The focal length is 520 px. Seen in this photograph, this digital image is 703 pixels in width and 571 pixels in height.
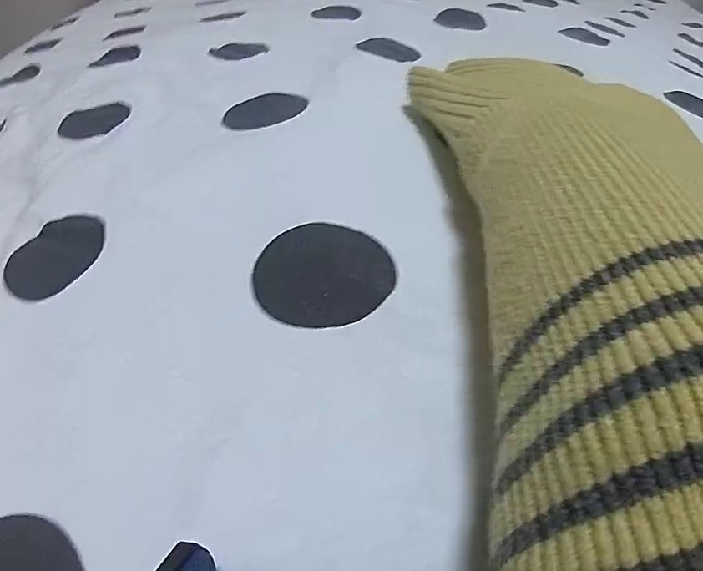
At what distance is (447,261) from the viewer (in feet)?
0.66

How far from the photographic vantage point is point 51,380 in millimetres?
163

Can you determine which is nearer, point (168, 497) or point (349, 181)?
point (168, 497)

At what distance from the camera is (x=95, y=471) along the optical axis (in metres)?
0.14

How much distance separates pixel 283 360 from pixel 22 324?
0.393 ft

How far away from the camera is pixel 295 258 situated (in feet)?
0.67

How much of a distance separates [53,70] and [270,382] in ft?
1.76

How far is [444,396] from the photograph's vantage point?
0.504ft

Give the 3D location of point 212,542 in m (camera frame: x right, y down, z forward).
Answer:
(-0.039, 0.066, 0.121)

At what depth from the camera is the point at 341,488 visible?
0.13 m

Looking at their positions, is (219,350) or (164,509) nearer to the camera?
(164,509)

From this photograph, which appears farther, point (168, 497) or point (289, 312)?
point (289, 312)

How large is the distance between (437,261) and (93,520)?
15.3 cm

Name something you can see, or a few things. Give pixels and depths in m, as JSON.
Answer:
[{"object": "white bedspread", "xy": [120, 371], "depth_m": 0.165}]

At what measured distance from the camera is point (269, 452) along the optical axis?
0.14 meters

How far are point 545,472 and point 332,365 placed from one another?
91mm

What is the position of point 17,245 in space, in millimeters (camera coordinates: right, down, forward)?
(-173, -30, 227)

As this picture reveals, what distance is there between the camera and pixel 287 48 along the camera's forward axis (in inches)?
16.87
